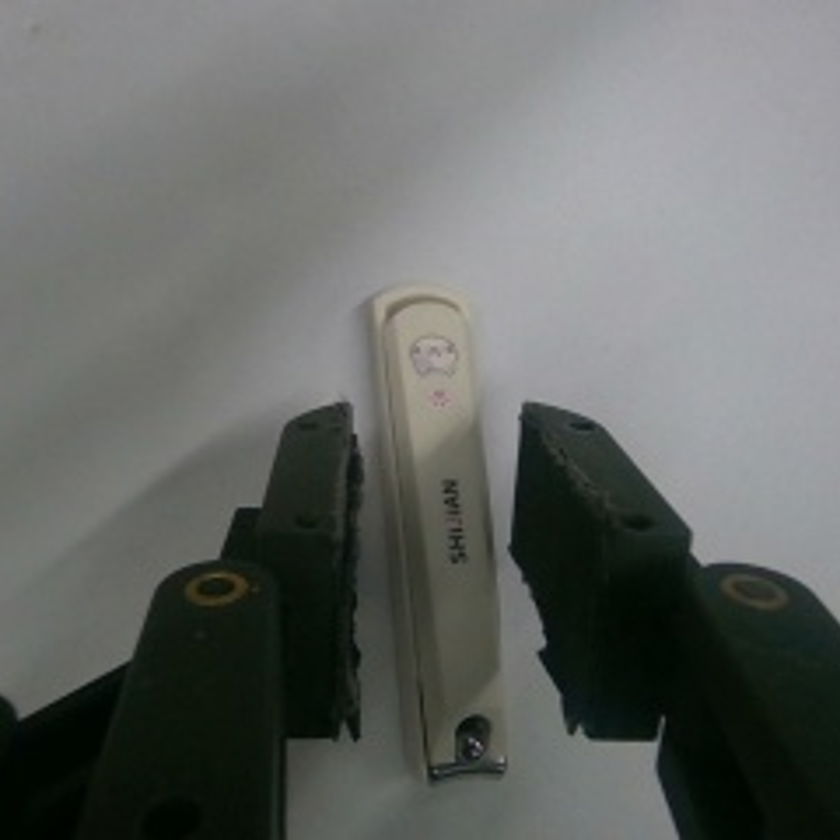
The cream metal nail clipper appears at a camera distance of 10.7 centimeters.
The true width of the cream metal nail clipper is 1.4 centimeters.
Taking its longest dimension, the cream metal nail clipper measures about 7.3 centimeters.
